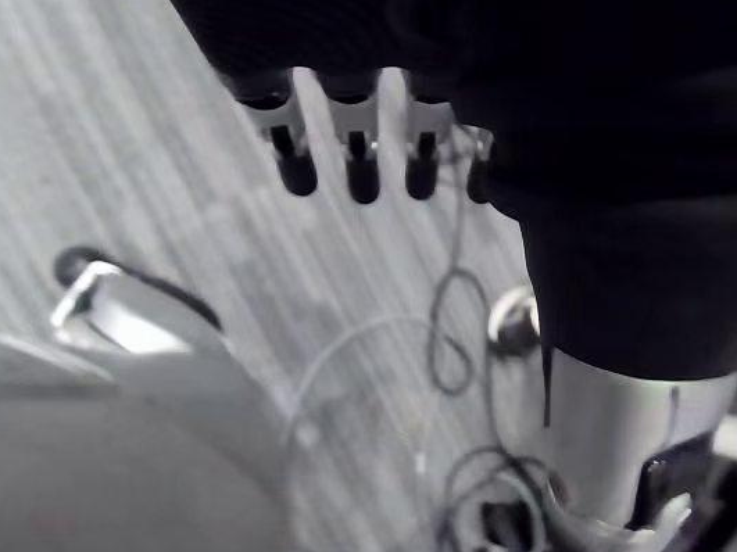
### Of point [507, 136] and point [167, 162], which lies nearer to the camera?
point [507, 136]

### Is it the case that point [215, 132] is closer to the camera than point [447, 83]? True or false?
false

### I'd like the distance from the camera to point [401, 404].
approx. 65.9 cm

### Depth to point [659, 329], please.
approx. 7.8 cm

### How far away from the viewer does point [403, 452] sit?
approx. 65.4 cm

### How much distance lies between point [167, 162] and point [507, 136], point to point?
approx. 57.1 cm

